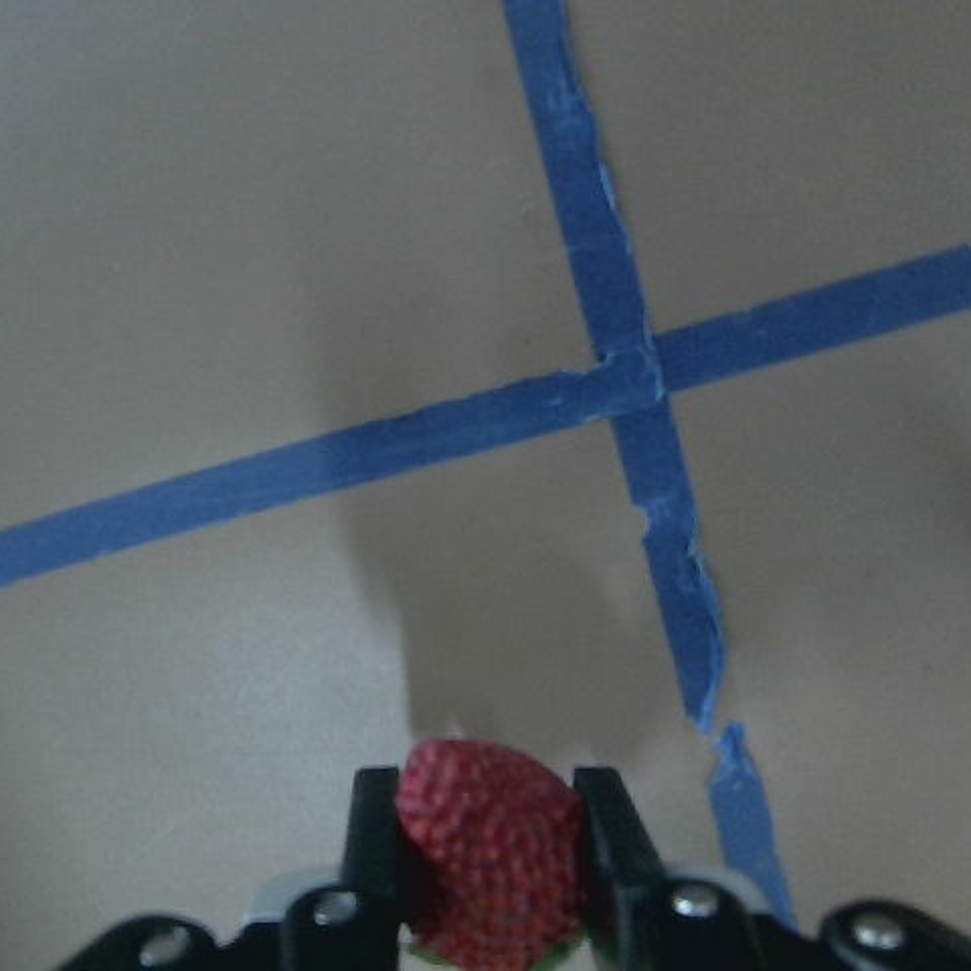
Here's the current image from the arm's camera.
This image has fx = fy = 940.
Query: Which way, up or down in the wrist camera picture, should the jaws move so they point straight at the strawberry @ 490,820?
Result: up
